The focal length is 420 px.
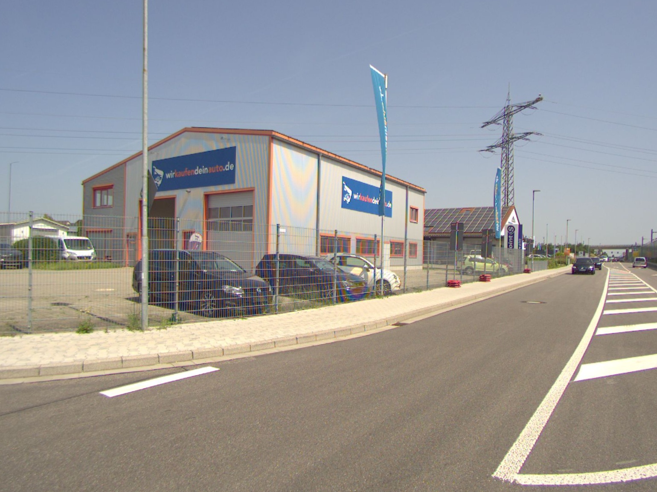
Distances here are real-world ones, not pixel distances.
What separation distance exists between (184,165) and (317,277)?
59.0 feet

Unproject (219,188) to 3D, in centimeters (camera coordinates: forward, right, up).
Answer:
(2427, -641, 322)

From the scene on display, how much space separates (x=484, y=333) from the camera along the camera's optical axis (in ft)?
27.9

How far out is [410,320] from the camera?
10.2 meters

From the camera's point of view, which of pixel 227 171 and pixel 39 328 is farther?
pixel 227 171

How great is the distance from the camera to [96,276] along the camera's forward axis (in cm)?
1911

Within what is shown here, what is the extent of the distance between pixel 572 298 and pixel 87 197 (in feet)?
109

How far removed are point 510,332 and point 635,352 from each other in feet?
6.90

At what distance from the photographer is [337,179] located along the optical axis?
92.4 ft

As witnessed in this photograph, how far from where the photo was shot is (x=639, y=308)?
1293 centimetres

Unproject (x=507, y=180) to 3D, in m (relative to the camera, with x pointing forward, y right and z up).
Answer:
(81.95, 33.77, 11.88)

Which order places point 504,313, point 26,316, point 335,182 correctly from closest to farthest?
point 26,316, point 504,313, point 335,182

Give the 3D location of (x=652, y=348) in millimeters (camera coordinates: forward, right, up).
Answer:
(7338, 5393, -1646)

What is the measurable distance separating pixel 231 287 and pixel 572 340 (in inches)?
269

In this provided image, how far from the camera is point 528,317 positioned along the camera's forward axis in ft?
36.2

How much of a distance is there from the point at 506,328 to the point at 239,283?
19.2 ft

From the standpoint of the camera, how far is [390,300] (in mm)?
12819

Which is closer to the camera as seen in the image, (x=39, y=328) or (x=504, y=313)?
(x=39, y=328)

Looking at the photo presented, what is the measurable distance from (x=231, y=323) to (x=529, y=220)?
39.5 meters

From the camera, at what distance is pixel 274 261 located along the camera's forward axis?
9900mm

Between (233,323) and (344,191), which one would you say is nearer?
(233,323)

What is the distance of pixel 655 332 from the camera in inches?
347

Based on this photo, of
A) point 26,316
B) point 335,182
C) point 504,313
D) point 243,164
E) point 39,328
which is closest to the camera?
point 39,328
